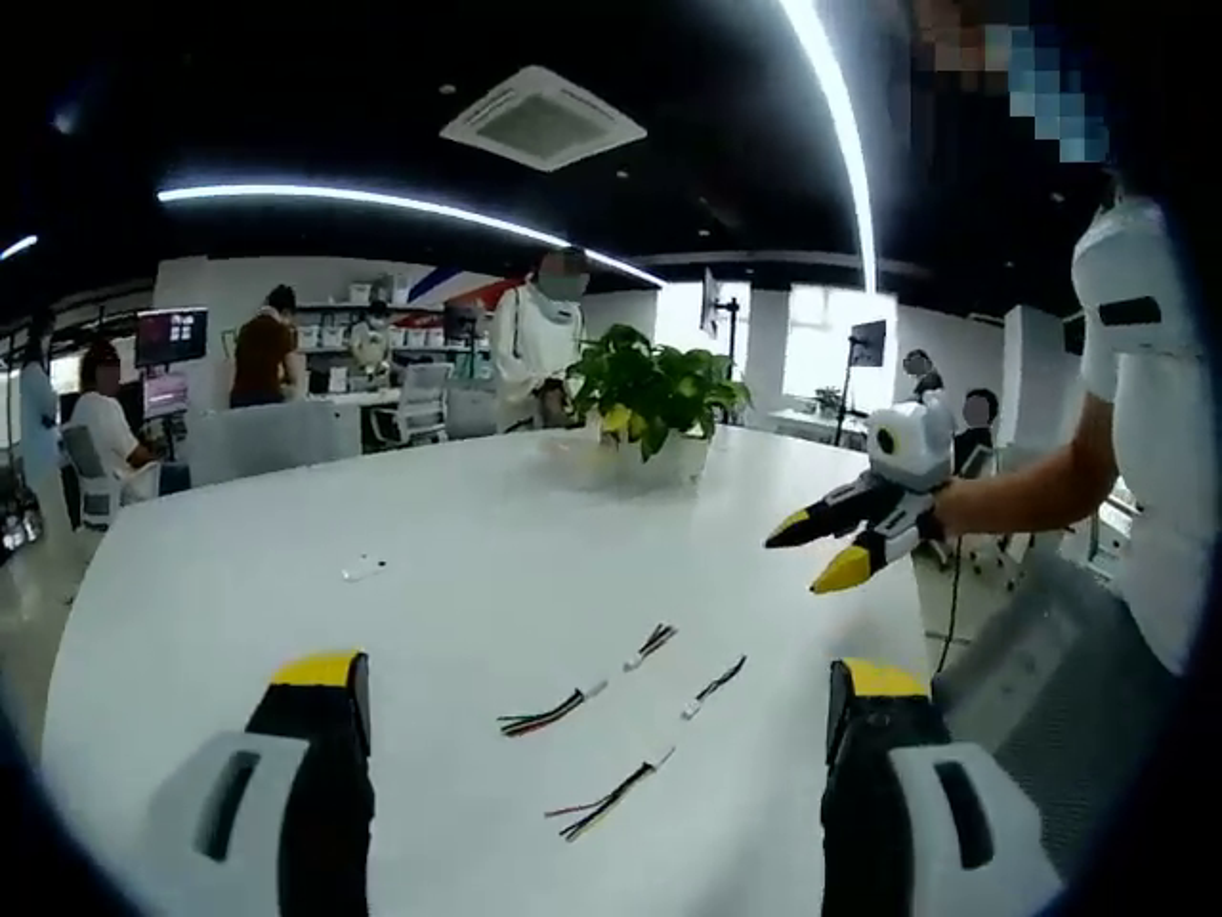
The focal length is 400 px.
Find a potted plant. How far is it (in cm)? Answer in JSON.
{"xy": [655, 400], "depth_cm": 75.0}
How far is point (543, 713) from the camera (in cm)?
25.3
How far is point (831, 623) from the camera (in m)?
0.367
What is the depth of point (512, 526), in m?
0.590
